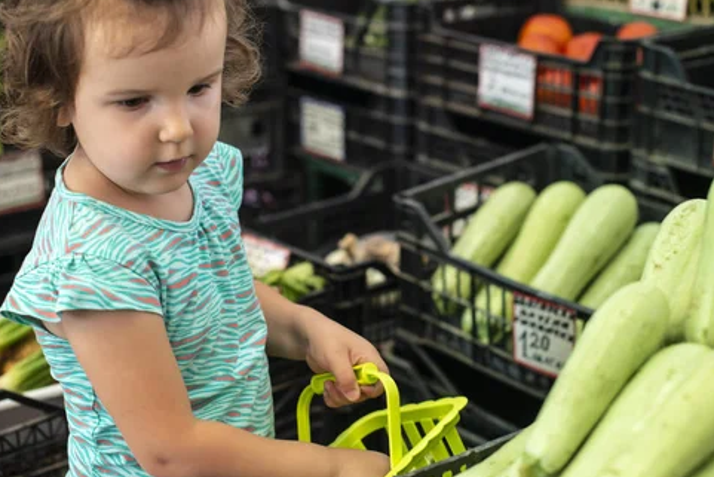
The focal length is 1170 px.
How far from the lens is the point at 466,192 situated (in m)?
2.60

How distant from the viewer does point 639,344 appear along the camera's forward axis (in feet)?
4.11

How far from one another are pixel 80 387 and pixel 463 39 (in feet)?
5.34

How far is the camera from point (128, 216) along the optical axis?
141 cm

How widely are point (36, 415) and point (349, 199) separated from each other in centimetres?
107

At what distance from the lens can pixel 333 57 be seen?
3.30 m

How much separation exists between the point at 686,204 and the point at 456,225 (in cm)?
110

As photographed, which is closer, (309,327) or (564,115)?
(309,327)

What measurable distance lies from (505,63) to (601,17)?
1.73 feet

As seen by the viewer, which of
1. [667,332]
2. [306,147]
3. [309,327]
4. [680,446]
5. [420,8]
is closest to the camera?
[680,446]

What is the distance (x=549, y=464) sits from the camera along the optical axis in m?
1.18

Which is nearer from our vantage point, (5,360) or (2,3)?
(2,3)

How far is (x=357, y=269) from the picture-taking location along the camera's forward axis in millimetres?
2312

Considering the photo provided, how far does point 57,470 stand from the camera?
208 centimetres

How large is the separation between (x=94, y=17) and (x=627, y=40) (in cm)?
151

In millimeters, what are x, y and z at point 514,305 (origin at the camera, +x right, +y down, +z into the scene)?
(276, 117, 2051)

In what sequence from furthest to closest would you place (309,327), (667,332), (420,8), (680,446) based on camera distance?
(420,8) → (309,327) → (667,332) → (680,446)

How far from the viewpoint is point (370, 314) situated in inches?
101

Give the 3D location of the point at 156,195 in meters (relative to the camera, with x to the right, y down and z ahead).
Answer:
(-0.25, -0.05, 1.47)

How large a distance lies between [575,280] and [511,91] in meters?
0.65

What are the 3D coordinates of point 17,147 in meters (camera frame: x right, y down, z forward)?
(-0.98, -0.26, 3.37)

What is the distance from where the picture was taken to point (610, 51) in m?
2.50
